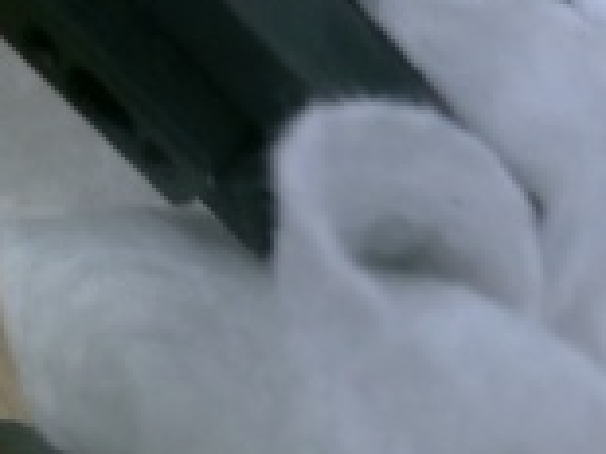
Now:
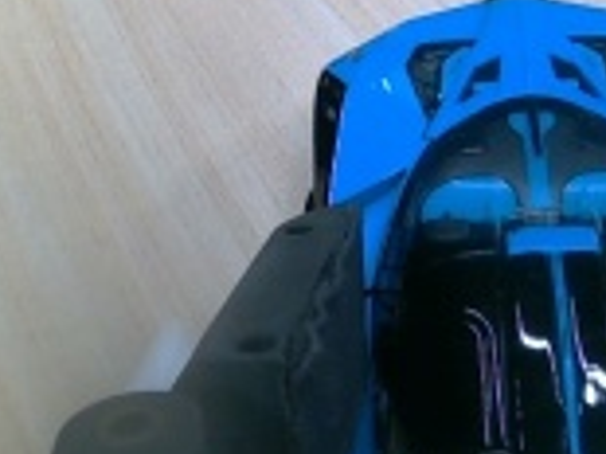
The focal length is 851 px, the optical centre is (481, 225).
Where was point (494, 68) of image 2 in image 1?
out of view
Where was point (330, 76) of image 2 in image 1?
out of view
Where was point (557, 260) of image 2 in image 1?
out of view
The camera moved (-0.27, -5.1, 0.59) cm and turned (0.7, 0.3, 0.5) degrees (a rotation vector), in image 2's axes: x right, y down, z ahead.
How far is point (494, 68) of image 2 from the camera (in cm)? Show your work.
Match in image 1: out of view, so can't triangulate
Depth by eye ~ 12.4 cm
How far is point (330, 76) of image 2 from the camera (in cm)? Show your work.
Match in image 1: out of view, so can't triangulate
Depth by eye ~ 12.7 cm
